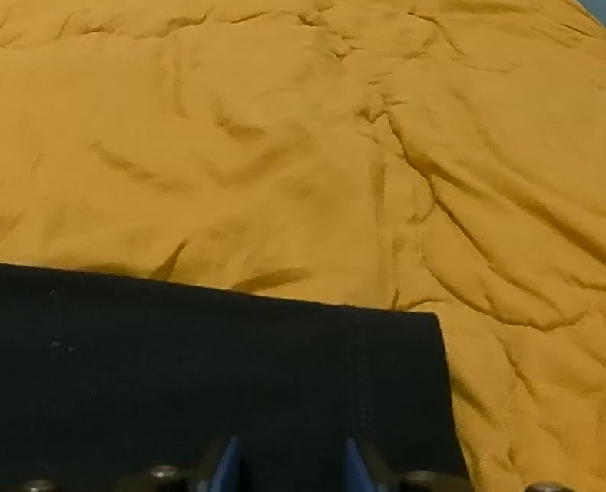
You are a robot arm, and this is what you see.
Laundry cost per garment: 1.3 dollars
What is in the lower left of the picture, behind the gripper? A piece of black cloth
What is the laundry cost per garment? 1.3 dollars
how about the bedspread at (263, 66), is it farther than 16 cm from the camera Yes.
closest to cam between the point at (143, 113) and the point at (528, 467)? The point at (528, 467).
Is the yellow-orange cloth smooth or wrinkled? Wrinkled
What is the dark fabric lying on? The dark fabric is lying on a yellow-orange cloth cover.
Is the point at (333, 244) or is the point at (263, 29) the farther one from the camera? The point at (263, 29).
